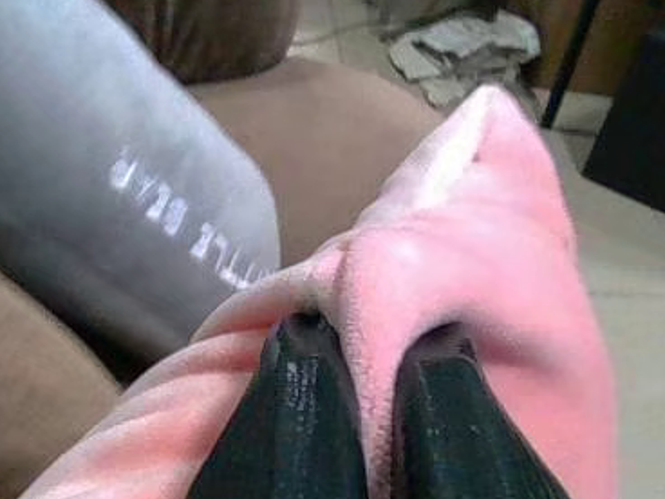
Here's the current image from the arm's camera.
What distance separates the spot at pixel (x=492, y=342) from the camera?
10.2cm

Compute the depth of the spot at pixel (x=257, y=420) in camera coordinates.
7.0cm

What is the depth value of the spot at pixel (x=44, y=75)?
37.6cm

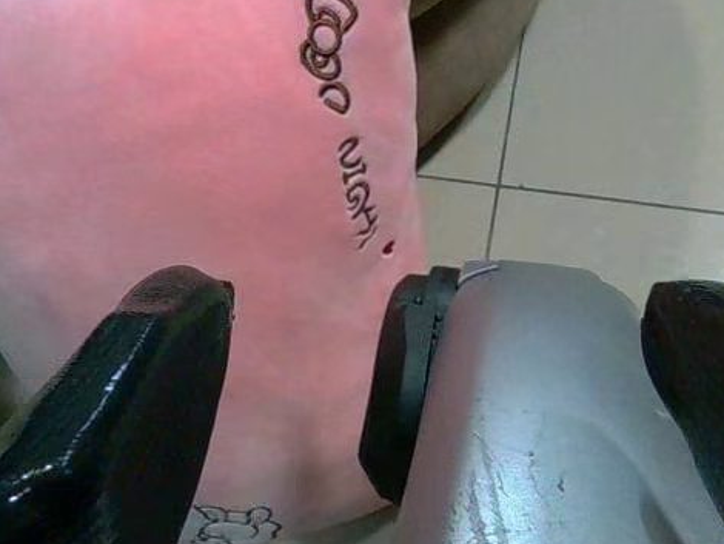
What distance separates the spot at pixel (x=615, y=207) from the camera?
51.4cm

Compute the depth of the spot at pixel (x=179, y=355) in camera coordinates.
7.8cm

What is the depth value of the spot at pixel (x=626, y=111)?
55.9cm

